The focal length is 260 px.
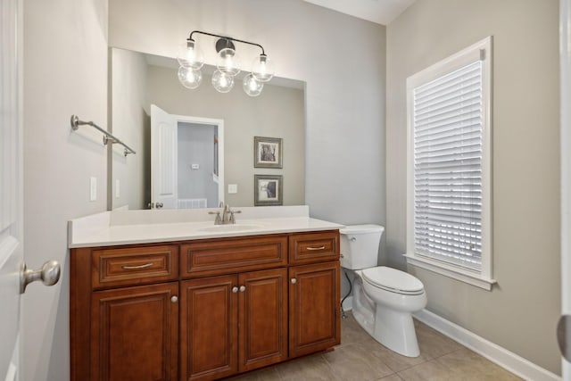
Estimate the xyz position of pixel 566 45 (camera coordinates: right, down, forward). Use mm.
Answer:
(447, -231, 415)

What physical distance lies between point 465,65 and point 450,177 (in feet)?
2.70

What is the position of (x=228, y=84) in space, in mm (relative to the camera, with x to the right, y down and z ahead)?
(-429, -804, 1979)

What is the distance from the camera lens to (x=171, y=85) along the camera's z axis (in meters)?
1.87

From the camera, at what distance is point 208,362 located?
1420mm

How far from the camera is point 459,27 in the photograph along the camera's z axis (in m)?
1.97

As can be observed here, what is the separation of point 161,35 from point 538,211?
267cm

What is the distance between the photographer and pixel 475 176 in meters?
1.87

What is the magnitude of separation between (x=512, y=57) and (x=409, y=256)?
64.5 inches

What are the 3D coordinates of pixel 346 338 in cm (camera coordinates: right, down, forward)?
(47, 115, 203)

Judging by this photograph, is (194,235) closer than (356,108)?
Yes

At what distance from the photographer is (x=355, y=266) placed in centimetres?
221

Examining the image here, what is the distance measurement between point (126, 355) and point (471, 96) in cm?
267

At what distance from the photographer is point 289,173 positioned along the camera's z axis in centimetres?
222

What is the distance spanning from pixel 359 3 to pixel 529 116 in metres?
1.64

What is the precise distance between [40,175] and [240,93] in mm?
1439

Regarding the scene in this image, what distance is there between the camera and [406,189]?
244 cm

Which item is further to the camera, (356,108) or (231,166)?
(356,108)

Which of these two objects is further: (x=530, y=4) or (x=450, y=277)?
(x=450, y=277)

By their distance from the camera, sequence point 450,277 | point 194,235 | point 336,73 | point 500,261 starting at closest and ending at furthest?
point 194,235 < point 500,261 < point 450,277 < point 336,73

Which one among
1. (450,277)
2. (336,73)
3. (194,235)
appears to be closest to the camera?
(194,235)

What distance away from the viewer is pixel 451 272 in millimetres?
2025

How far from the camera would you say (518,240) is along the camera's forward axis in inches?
64.0
